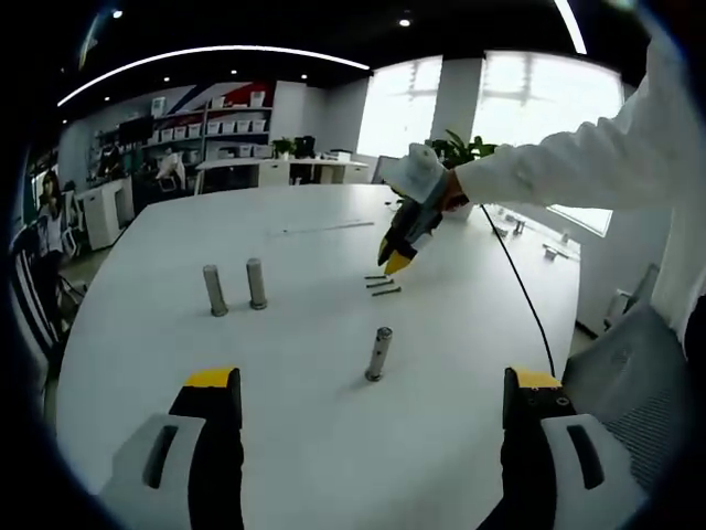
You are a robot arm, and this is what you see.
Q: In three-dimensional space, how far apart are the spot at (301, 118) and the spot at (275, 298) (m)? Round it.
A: 5.55 m
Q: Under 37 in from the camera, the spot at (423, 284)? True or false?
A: true
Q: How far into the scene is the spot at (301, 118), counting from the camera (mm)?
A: 4377 mm
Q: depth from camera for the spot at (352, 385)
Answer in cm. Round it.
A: 21 cm
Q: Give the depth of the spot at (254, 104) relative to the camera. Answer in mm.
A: 3507 mm
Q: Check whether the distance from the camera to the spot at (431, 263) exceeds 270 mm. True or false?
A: true
